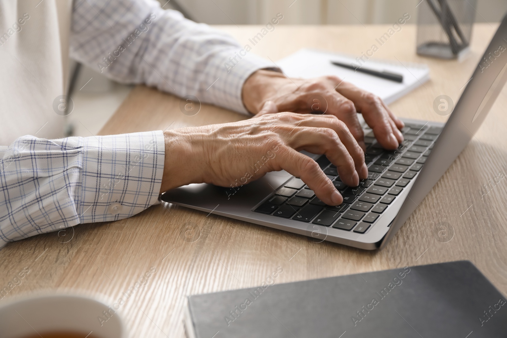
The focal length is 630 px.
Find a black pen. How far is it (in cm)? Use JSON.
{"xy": [372, 72], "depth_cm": 87.0}
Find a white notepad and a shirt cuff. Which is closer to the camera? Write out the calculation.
White notepad: pixel (357, 78), depth ≈ 85.7 cm
Shirt cuff: pixel (119, 175), depth ≈ 60.2 cm
Comparison: 60.2 < 85.7
Closer: shirt cuff
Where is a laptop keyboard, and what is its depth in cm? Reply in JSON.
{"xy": [367, 190], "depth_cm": 60.4}
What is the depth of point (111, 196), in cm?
59.1
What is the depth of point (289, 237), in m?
0.555
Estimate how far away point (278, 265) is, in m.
0.528
